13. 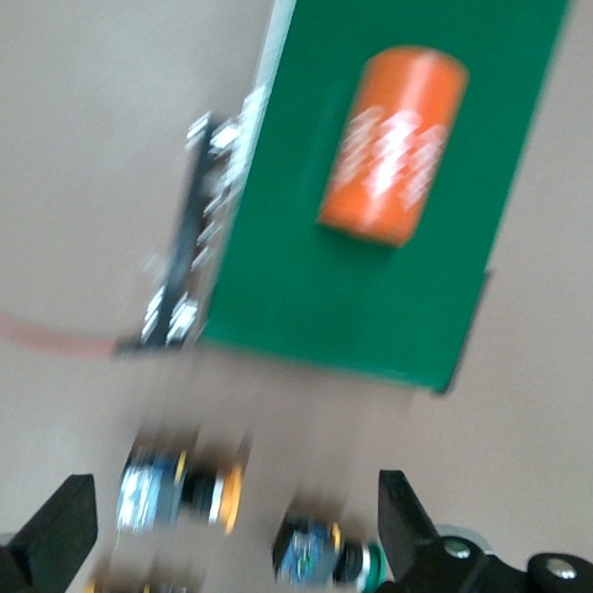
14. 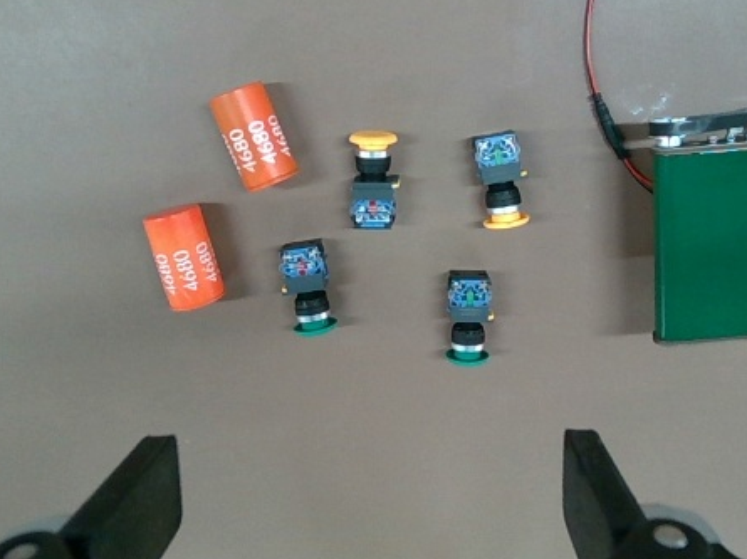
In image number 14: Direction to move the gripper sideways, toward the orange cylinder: left.
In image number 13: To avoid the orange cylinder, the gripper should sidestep left.
